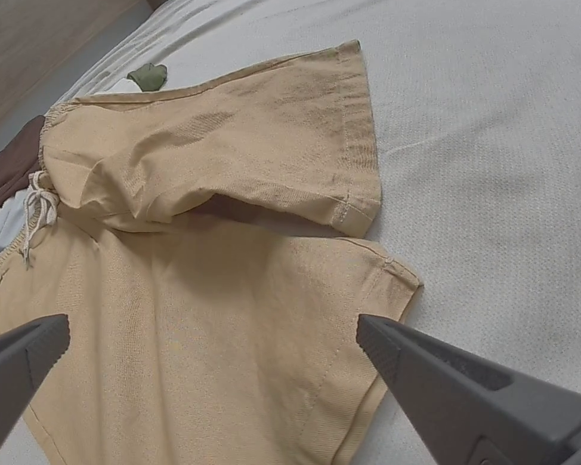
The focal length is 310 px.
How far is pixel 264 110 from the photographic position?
10.72 inches

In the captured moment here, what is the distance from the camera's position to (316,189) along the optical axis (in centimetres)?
18.2

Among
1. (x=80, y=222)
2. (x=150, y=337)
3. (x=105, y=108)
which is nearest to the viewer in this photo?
(x=150, y=337)

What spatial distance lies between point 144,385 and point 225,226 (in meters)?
0.119

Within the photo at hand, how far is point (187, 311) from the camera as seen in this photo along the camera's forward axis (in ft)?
0.660

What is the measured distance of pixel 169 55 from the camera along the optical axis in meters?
0.539

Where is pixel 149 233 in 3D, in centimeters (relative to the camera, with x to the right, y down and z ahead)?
(-11.7, 0.4, 24.5)

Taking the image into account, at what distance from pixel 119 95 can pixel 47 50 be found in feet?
2.408

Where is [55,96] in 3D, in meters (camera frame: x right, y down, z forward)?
(-0.797, -0.445, 0.788)

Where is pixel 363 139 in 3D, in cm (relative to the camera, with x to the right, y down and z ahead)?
(5.6, -6.6, 22.6)

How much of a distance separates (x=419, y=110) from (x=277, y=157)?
0.373 ft

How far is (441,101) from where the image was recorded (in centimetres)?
21.7

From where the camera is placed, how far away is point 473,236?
162 mm

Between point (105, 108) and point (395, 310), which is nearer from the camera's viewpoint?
point (395, 310)

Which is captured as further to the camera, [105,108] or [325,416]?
[105,108]

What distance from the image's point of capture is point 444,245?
0.167 meters

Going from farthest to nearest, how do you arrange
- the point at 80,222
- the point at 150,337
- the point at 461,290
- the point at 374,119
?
the point at 80,222, the point at 374,119, the point at 150,337, the point at 461,290

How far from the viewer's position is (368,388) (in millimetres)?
130

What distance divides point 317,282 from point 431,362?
0.093 m

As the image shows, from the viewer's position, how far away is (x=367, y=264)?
166 mm

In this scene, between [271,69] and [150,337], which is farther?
[271,69]

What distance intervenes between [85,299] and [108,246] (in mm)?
54

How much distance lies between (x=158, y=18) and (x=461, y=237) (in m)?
1.177
